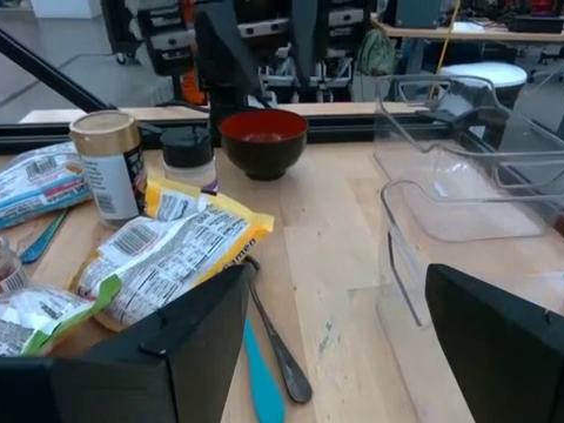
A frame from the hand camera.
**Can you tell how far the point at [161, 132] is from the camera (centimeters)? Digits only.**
56.8

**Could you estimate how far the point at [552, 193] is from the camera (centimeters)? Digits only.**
36.2

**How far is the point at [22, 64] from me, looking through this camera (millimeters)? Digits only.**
494

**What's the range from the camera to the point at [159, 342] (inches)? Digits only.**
2.5

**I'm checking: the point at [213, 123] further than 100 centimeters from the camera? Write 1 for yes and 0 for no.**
0

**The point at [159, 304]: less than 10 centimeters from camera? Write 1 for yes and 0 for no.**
0

